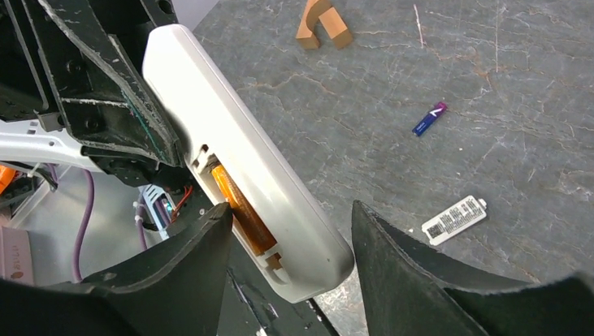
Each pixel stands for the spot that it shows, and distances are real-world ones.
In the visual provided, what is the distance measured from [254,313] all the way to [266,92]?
298mm

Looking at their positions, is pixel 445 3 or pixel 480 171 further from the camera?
pixel 445 3

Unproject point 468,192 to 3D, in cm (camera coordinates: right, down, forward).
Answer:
(16.7, 2.4, 34.1)

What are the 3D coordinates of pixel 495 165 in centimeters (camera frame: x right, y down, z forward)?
(19.1, -0.2, 33.7)

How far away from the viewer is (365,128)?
0.416 meters

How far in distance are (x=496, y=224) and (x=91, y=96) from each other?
1.092ft

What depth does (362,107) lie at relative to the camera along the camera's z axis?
1.403 feet

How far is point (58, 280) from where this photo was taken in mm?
584

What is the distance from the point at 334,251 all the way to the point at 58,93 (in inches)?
6.21

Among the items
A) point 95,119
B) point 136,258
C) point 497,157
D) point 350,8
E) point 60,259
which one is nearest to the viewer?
point 136,258

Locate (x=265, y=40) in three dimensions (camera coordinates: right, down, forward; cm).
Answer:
(-5.0, -20.0, 55.1)

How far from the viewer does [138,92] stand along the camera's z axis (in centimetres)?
15.3

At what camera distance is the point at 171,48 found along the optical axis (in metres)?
0.145

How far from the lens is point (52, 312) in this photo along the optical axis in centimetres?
4.4

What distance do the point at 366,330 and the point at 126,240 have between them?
1.282 ft

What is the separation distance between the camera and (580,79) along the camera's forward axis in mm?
328

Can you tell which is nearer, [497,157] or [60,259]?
[497,157]

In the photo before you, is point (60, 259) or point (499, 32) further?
point (60, 259)

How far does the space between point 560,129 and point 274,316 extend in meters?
0.340

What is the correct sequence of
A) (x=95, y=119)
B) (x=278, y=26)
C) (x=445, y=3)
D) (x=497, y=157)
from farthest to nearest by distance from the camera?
(x=278, y=26)
(x=445, y=3)
(x=497, y=157)
(x=95, y=119)

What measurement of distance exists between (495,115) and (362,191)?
155mm

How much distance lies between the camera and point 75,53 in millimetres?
176

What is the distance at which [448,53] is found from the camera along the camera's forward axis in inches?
15.75
